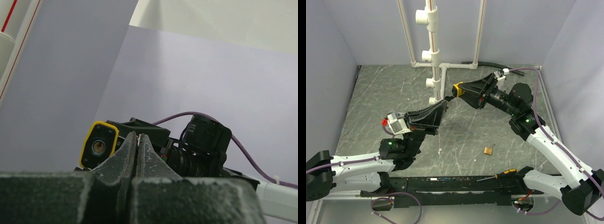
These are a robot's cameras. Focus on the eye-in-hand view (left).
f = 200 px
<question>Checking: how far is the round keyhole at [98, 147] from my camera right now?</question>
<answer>~20.0 centimetres</answer>
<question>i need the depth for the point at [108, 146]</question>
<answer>~20.1 centimetres</answer>
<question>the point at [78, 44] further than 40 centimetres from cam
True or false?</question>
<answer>true</answer>
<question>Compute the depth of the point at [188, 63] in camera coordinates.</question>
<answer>~83.5 centimetres</answer>
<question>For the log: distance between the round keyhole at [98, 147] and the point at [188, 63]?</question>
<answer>~71.0 centimetres</answer>
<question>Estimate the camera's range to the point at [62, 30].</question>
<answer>~70.2 centimetres</answer>
